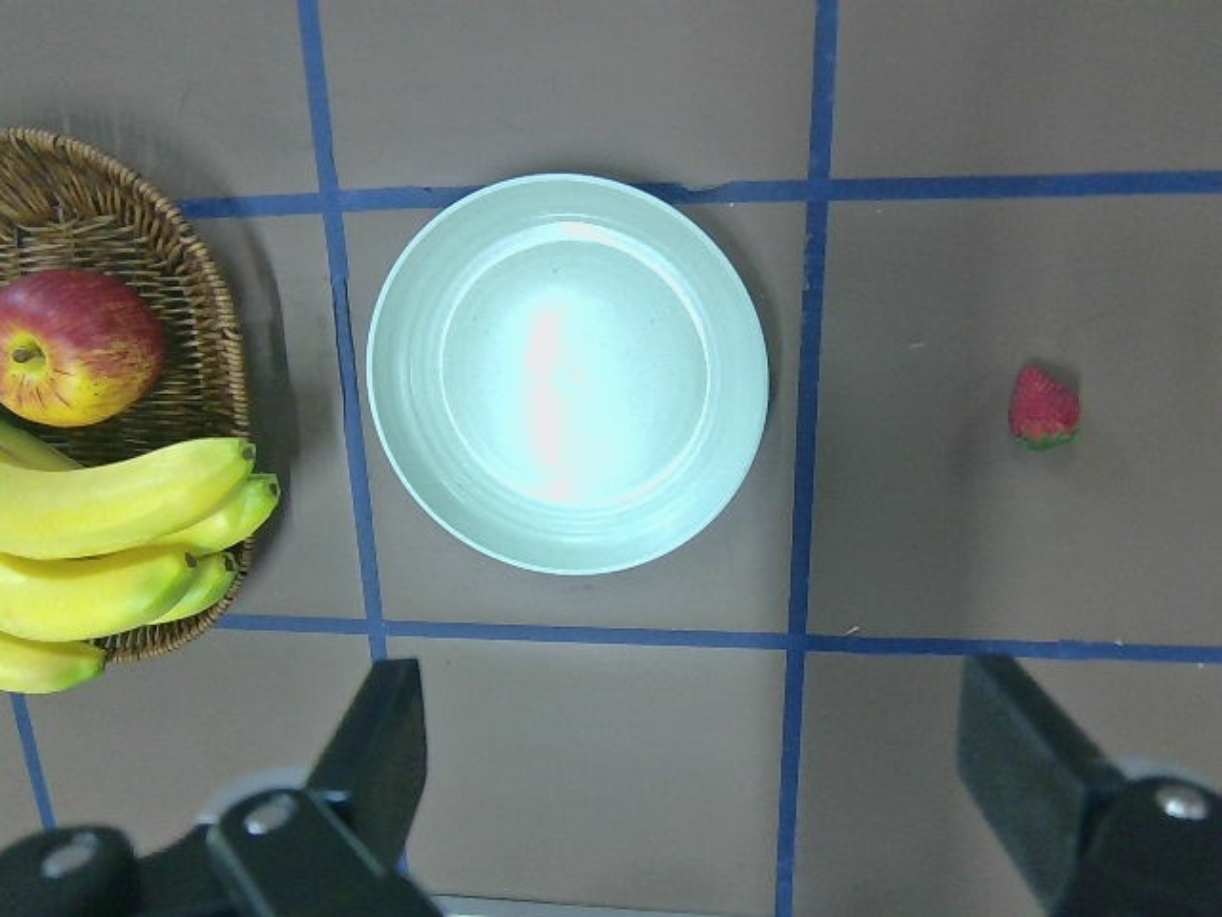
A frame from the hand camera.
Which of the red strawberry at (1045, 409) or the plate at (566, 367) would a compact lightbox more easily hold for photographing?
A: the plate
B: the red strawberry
B: the red strawberry
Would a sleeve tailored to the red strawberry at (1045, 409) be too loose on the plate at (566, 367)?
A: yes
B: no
B: no
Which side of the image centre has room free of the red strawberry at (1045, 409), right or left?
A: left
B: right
A: left
